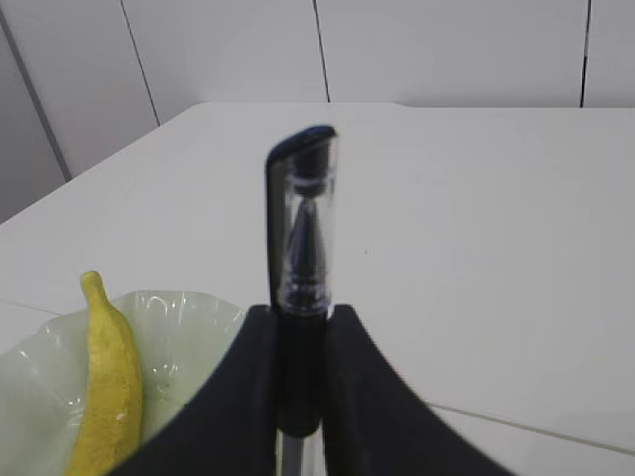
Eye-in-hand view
Which has more distance from the camera: the point at x=3, y=112 or the point at x=147, y=343?
point at x=3, y=112
With the point at x=473, y=473 as zero, what's the depth of the point at x=292, y=333? Measure in centimetres. Just the number.
4.8
Which is at a greater distance from the camera, the point at x=317, y=46 or the point at x=108, y=434?
point at x=317, y=46
Estimate how far from the lens the point at x=553, y=256 is. Measure in centimetres. Just the number.
51.3
Distance of the point at x=473, y=473 relative to the point at x=317, y=46? Measure in centimetres. Just the number.
89.7
The point at x=553, y=256 to the point at x=292, y=333, how far? Measure in centimetres. Just the number.
45.5
